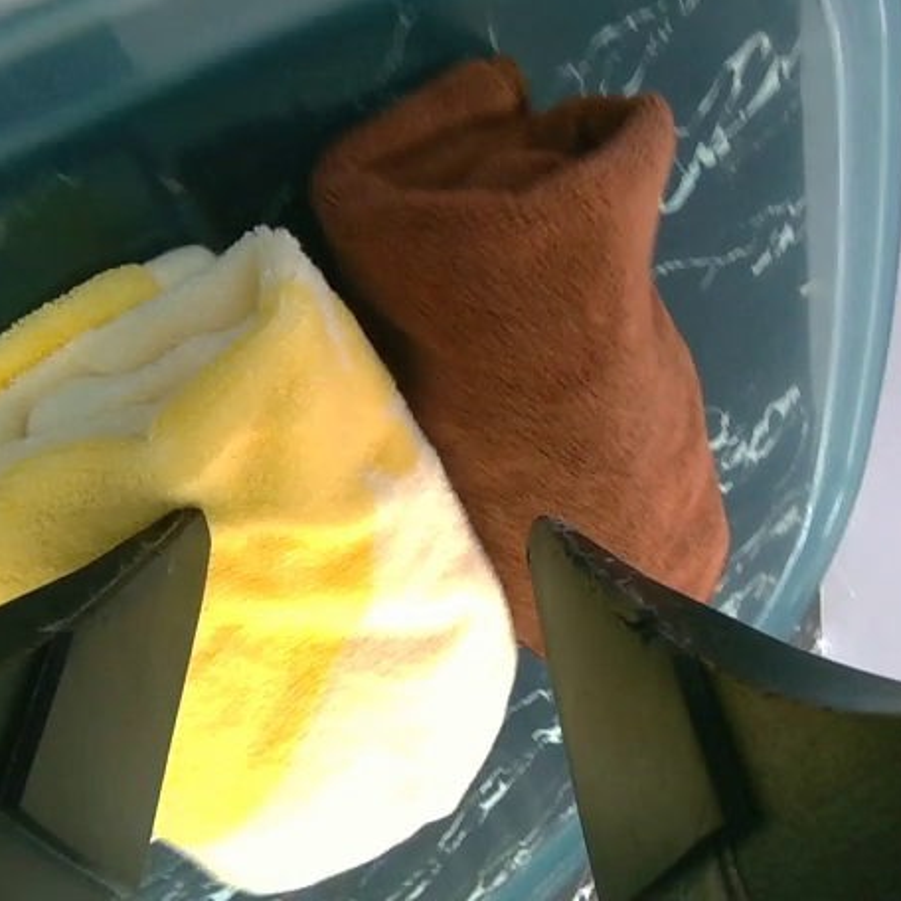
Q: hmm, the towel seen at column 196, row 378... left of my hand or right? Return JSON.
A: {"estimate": "left"}
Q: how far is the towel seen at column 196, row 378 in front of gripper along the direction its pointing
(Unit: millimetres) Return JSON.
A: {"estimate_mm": 15}
